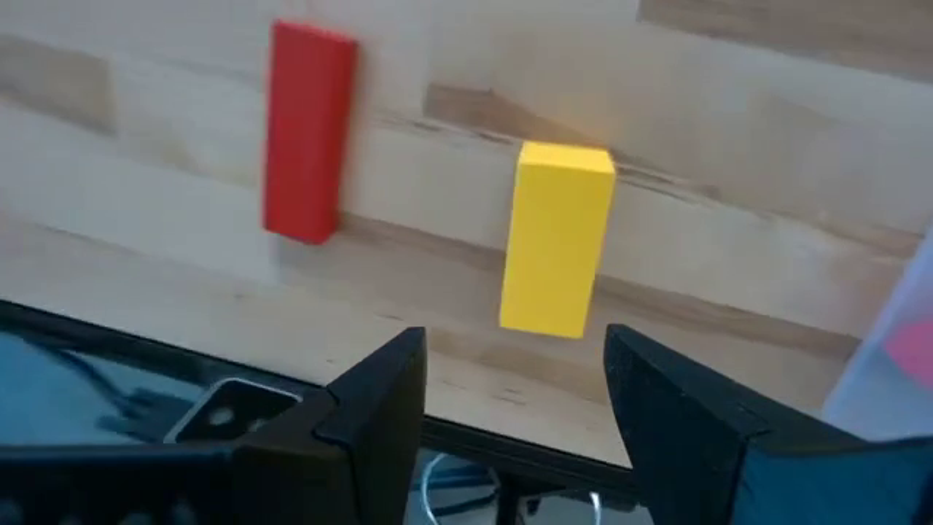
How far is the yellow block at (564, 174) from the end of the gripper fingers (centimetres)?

5.9

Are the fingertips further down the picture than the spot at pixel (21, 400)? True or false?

False

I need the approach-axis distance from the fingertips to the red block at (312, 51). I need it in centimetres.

7.3

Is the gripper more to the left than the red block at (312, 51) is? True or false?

False

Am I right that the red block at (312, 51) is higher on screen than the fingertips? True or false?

True

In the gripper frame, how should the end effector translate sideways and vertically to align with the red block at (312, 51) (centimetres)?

6.4 left and 6.7 up

